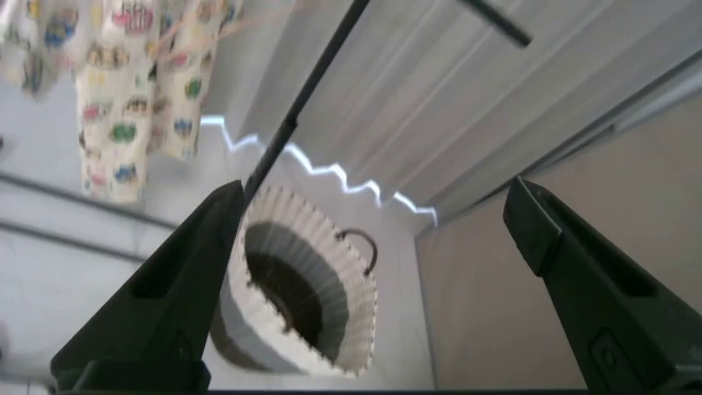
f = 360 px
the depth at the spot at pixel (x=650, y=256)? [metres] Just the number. 1.015
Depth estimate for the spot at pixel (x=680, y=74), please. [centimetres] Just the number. 114.0
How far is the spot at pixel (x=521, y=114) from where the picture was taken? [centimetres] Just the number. 140.2
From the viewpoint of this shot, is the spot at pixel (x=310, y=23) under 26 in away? No
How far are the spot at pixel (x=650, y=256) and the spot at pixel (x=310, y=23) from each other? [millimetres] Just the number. 1240
